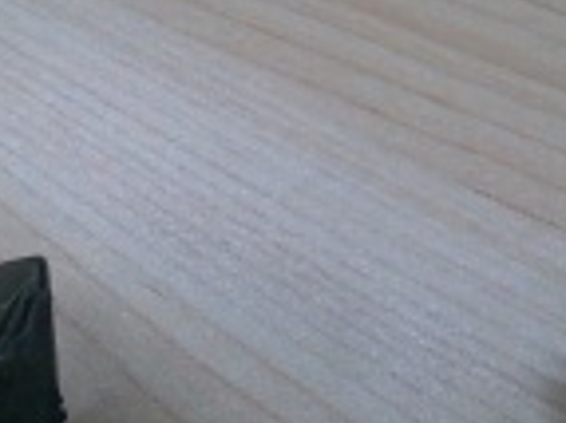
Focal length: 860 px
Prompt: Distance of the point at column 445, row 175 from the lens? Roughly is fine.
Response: 5in.

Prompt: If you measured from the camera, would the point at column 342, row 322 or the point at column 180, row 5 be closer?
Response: The point at column 342, row 322.

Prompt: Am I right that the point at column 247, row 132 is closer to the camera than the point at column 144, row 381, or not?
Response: No.

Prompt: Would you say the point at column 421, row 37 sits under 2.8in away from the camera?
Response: No.

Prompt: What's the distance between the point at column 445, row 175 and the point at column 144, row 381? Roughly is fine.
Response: 2in.

